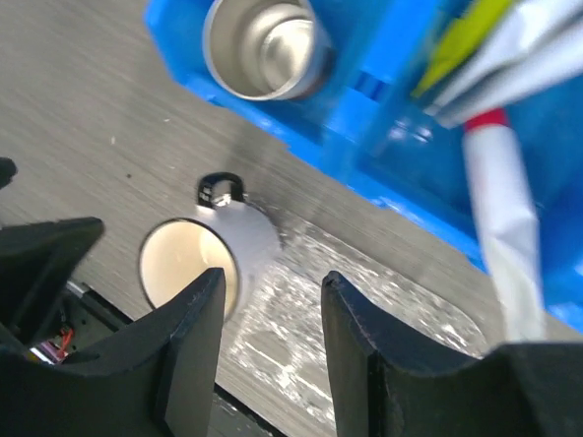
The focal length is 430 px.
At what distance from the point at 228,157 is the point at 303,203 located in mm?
82

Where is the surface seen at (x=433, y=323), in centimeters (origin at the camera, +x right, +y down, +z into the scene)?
(11.9, 8.8, 35.9)

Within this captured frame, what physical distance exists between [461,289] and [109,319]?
373mm

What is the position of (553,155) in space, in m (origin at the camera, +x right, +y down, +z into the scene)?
(0.188, -0.045, 0.309)

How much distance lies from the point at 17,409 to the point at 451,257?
34.7 centimetres

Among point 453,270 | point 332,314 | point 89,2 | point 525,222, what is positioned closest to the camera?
point 332,314

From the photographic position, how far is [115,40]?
41.1 cm

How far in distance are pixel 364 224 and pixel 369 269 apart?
0.039 metres

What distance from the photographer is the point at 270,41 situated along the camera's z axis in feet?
1.178

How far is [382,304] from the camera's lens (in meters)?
0.369

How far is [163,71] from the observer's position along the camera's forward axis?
1.314ft

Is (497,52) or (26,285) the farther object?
(497,52)

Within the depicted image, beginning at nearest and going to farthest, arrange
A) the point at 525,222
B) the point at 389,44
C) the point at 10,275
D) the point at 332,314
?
the point at 332,314 < the point at 10,275 < the point at 389,44 < the point at 525,222

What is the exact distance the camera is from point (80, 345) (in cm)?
48.8

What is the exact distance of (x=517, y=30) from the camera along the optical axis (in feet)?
0.897

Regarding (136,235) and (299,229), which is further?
(136,235)

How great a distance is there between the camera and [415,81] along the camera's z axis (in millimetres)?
287

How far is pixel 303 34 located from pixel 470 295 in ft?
0.825

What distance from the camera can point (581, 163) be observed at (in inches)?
11.90

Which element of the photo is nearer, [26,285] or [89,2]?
[26,285]

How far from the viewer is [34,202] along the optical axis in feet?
1.588

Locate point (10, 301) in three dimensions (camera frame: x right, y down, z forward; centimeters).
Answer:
(-13.2, 3.9, 19.4)

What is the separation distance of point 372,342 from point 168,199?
37.2 cm
